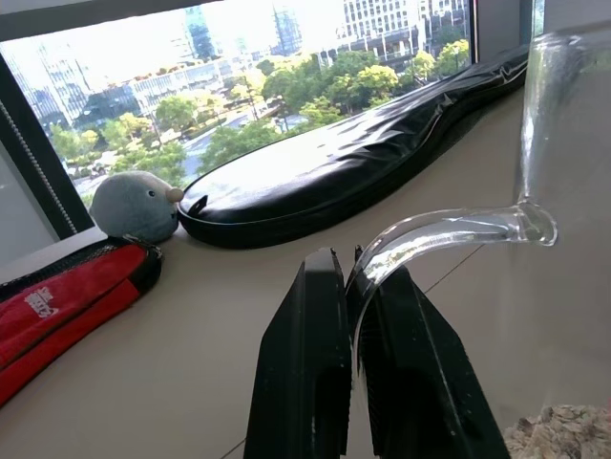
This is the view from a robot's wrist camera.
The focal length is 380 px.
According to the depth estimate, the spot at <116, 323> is 24 cm from the camera.
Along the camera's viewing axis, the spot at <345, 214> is 29 cm out.
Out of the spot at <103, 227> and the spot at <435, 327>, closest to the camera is the spot at <435, 327>.
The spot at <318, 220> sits 29 cm from the camera.
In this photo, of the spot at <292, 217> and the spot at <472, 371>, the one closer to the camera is the spot at <472, 371>.
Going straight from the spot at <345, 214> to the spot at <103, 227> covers 21 cm.
